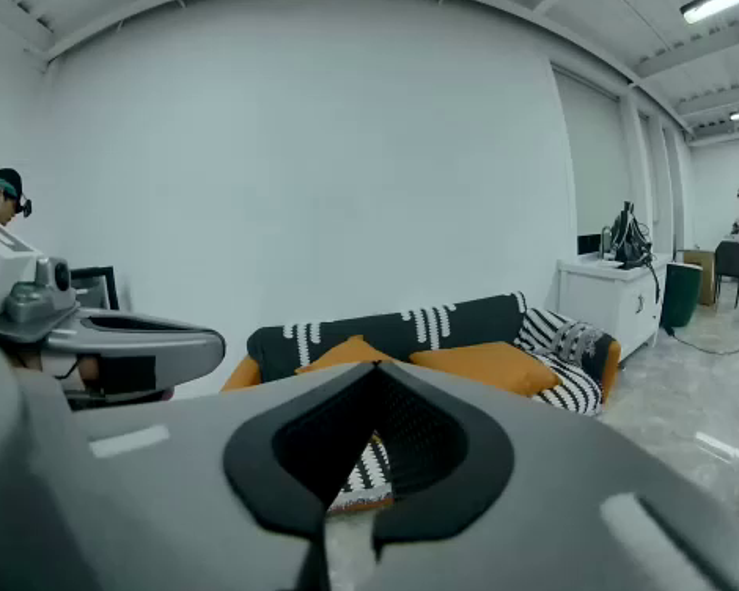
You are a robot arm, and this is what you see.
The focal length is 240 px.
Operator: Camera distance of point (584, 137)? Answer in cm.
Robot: 143.9 cm
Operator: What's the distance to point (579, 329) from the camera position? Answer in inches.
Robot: 38.6 in
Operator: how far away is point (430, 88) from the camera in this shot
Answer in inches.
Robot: 41.2 in
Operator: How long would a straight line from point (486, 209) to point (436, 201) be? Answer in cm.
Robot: 33.7 cm
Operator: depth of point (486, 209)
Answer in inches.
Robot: 49.8 in
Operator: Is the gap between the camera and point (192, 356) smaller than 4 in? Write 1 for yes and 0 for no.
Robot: 0
